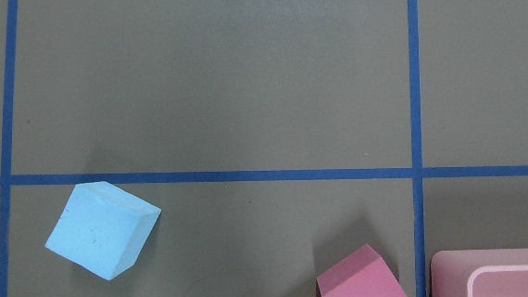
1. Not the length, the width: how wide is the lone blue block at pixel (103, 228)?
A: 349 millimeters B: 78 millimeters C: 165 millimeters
B
